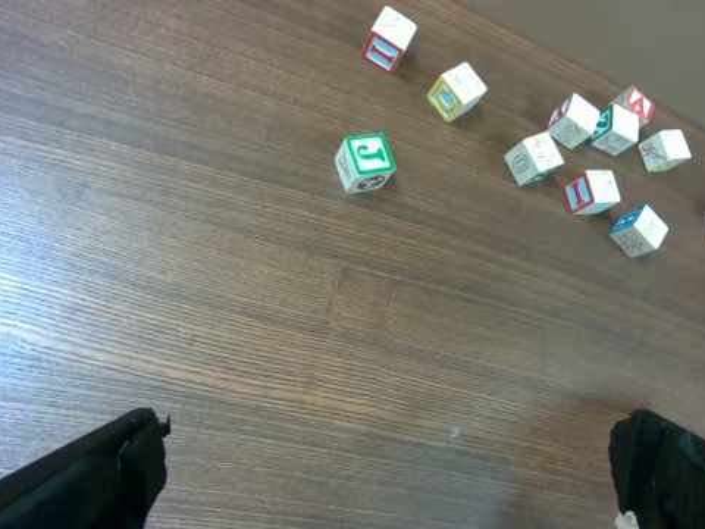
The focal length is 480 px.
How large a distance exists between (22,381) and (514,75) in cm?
43.3

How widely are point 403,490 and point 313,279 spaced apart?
0.479 feet

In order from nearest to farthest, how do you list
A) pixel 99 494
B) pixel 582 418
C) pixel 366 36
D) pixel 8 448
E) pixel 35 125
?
pixel 99 494 → pixel 8 448 → pixel 35 125 → pixel 582 418 → pixel 366 36

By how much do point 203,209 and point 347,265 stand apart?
100mm

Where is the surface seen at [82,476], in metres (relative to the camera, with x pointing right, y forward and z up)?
(-0.041, 0.077, -0.033)

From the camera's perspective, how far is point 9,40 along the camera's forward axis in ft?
1.025

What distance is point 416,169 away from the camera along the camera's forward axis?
0.369m

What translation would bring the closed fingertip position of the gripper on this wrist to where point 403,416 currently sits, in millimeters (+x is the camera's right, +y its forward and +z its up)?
(26, 217, -66)

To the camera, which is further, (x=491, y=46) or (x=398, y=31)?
(x=491, y=46)

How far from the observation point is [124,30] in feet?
1.100

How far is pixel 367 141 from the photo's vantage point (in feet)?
1.074

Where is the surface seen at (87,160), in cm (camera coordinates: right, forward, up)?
(-16.0, 30.4, 6.3)

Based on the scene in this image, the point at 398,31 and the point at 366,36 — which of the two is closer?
the point at 398,31

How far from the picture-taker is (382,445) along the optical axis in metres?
0.303

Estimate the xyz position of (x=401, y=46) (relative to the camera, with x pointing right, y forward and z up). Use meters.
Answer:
(0.038, 0.362, 0.167)

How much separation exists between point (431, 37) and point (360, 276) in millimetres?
232

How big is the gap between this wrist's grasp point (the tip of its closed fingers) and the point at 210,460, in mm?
214

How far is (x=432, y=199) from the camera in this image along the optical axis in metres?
0.365

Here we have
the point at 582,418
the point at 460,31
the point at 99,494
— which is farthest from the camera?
the point at 460,31

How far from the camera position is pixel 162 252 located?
0.301 metres

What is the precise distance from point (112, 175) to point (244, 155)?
8.1 cm

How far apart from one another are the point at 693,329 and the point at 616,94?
24.6 cm

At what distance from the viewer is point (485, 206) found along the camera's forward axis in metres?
0.378

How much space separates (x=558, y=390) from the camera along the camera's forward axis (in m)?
0.349

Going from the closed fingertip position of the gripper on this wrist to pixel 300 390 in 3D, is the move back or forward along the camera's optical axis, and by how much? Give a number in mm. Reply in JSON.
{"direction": "forward", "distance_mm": 204}

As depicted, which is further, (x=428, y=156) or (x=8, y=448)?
(x=428, y=156)

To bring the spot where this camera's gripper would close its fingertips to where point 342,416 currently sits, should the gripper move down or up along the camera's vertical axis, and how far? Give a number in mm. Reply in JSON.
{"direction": "down", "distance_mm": 62}
